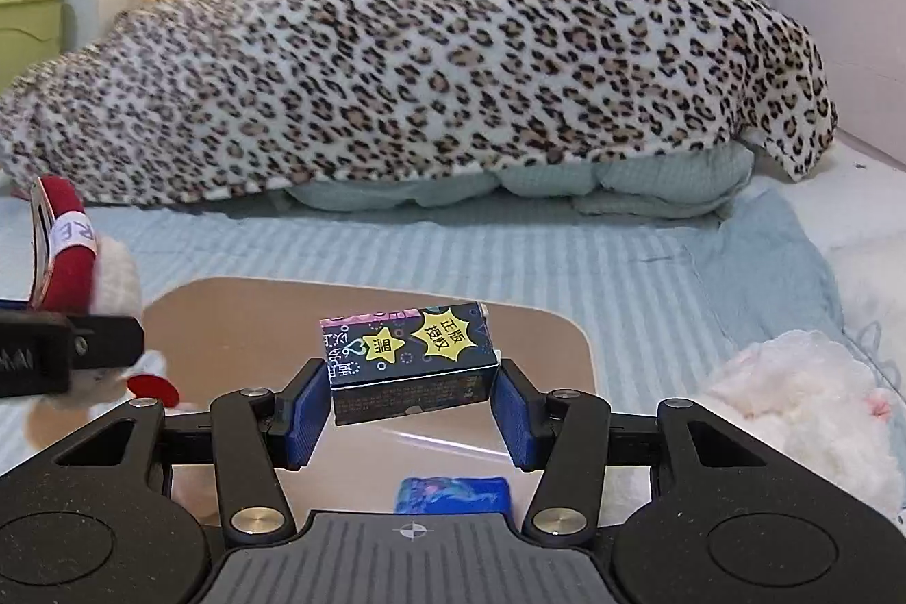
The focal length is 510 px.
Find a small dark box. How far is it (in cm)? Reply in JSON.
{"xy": [409, 363], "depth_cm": 12.8}
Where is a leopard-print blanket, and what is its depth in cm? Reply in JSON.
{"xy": [416, 61], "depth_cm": 59.7}
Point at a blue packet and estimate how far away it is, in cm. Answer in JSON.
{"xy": [453, 496], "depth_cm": 26.8}
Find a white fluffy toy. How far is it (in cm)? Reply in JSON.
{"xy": [806, 411], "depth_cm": 19.2}
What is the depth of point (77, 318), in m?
0.137
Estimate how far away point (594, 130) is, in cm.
59.4
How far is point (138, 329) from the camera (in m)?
0.164
